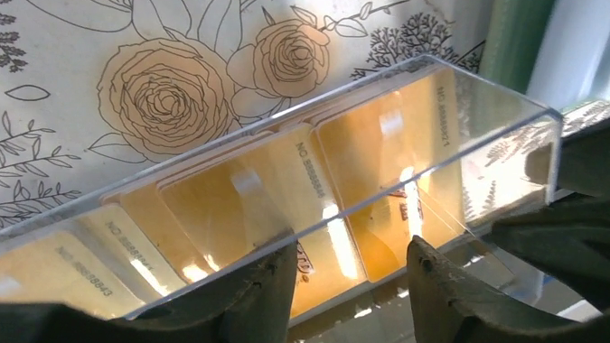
How far do I need to slide sideways to line up with the card at pixel (51,270)? Answer in inches.
Answer: Just about 3.7 inches to the left.
